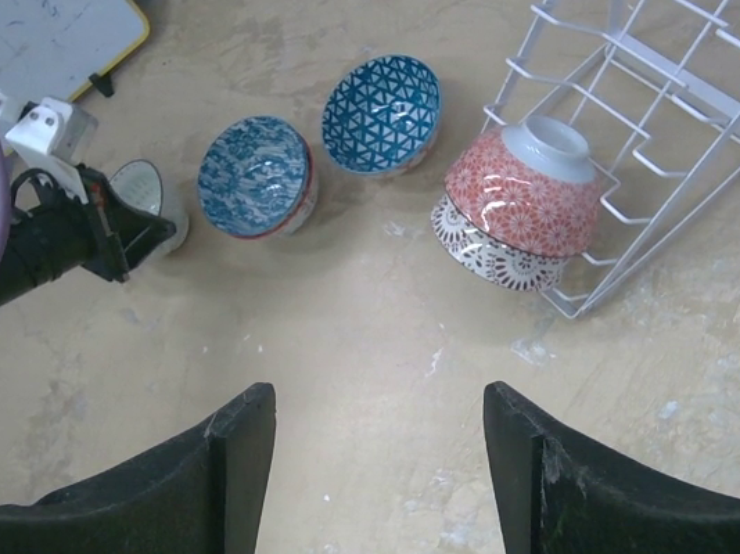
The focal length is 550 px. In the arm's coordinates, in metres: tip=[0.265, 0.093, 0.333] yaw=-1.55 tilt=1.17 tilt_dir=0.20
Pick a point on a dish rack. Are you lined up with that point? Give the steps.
Dish rack: at (737, 119)
Where the gripper would land, going straight down: (538, 439)
Error right in the image: about 0.144 m
Error up in the image: about 0.175 m
Image right, in the arm's axes = (cos(yaw), sin(yaw)) = (cos(-1.55), sin(-1.55)) = (0.021, -1.000)
Image up, in the arm's axes = (-sin(yaw), cos(yaw)) = (1.000, 0.021)
Move = error right * image right + error up * image up = 0.144 * (0.021, -1.000) + 0.175 * (1.000, 0.021) = (0.178, -0.140) m
Goal = tip + move = (0.265, 0.093) + (0.178, -0.140) = (0.443, -0.047) m
Length of the move = sqrt(0.178^2 + (-0.140)^2) = 0.226 m
Lined up (within 0.02 m)? 0.226 >= 0.02, so no
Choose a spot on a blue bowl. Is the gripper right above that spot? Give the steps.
Blue bowl: at (383, 108)
Where the gripper would land, going straight down: (538, 439)
Error right in the image: about -0.120 m
Error up in the image: about 0.321 m
Image right, in the arm's axes = (cos(yaw), sin(yaw)) = (cos(-1.55), sin(-1.55)) = (0.021, -1.000)
Image up, in the arm's axes = (-sin(yaw), cos(yaw)) = (1.000, 0.021)
Move = error right * image right + error up * image up = -0.120 * (0.021, -1.000) + 0.321 * (1.000, 0.021) = (0.318, 0.127) m
Goal = tip + move = (0.265, 0.093) + (0.318, 0.127) = (0.583, 0.220) m
Length of the move = sqrt(0.318^2 + 0.127^2) = 0.342 m
Lined up (within 0.02 m)? 0.342 >= 0.02, so no
